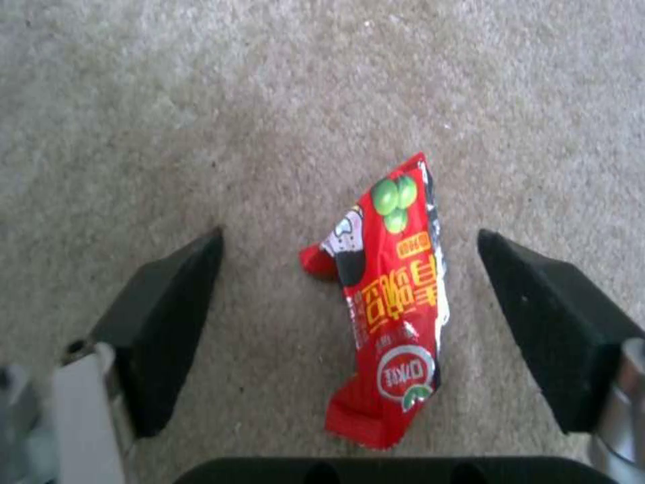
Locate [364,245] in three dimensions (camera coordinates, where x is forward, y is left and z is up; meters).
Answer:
(0.109, -0.014, 0.000)

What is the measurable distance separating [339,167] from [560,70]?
13.7 cm

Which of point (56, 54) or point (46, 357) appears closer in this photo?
point (46, 357)

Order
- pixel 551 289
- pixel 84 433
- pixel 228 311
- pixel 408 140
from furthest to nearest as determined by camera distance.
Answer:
pixel 408 140 > pixel 228 311 > pixel 551 289 > pixel 84 433

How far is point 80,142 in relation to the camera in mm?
115

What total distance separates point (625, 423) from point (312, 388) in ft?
0.27

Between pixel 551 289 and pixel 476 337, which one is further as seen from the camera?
pixel 476 337

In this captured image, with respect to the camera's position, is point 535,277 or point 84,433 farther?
point 535,277

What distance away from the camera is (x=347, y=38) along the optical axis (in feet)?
0.49

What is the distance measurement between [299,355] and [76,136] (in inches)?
3.88

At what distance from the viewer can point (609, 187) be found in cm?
16.2

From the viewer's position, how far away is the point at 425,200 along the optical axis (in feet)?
0.36

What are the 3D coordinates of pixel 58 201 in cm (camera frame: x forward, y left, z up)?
(10.8, 8.8, 1.1)

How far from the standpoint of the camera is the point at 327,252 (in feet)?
0.35

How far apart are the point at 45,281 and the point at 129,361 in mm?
54

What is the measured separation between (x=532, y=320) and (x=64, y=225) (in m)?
0.15

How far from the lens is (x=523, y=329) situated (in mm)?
99

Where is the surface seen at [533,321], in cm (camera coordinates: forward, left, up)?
(9.4, -6.1, -1.7)

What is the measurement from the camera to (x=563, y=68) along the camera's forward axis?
175 mm

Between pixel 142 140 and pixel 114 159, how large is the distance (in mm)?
11

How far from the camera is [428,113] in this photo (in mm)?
150

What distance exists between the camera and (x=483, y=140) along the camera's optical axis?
153 millimetres

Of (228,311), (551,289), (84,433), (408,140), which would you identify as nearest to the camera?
(84,433)
